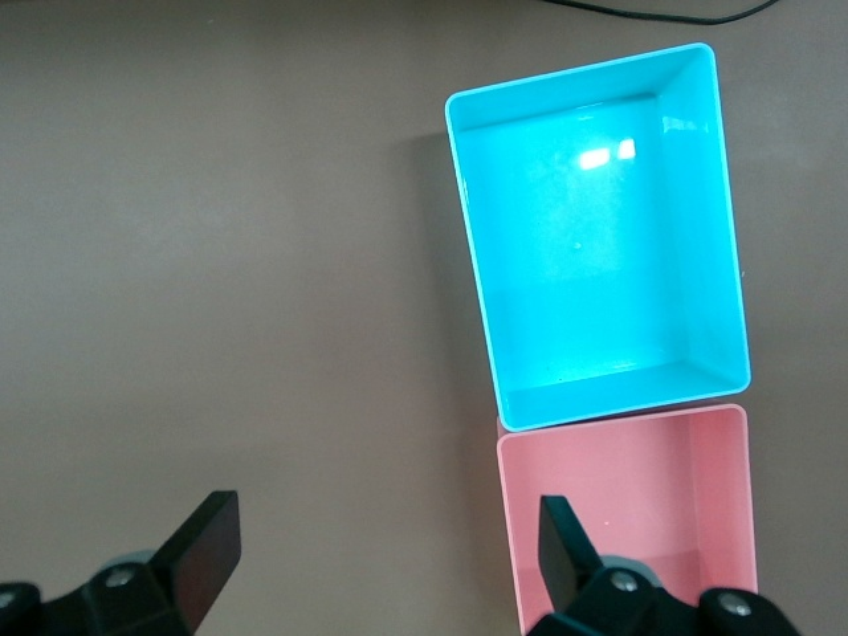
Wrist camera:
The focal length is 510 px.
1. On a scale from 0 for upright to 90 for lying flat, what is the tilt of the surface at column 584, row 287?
90°
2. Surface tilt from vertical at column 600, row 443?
90°
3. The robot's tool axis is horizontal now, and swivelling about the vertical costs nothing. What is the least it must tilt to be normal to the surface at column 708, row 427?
5°
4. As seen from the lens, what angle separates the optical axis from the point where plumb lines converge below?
7°
